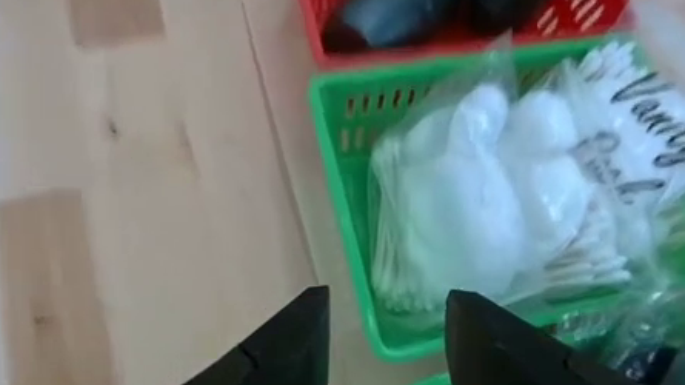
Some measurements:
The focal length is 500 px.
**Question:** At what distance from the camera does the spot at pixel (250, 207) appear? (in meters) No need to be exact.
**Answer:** The depth is 0.24 m.

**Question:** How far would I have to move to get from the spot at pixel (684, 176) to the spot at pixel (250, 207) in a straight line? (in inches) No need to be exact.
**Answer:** It's about 7 in.

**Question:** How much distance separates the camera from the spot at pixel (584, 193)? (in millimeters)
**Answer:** Looks like 194 mm.

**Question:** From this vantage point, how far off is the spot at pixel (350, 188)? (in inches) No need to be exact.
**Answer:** The camera is 10 in from the spot at pixel (350, 188).

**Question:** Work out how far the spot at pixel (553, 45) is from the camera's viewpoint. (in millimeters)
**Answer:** It's about 218 mm away.

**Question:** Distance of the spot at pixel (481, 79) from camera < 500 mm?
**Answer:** yes

